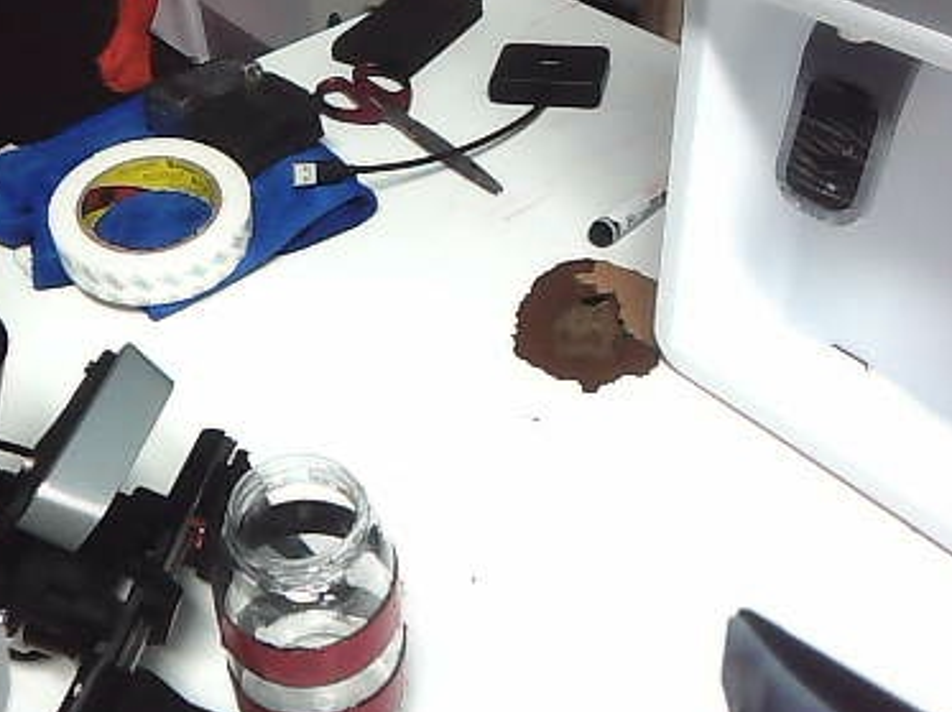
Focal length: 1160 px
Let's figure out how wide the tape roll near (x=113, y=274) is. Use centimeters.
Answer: roughly 11.6 cm
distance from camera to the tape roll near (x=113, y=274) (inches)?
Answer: roughly 25.5 in
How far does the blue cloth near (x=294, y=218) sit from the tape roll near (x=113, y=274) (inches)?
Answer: roughly 4.5 in
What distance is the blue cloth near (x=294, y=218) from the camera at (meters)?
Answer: roughly 0.690 m
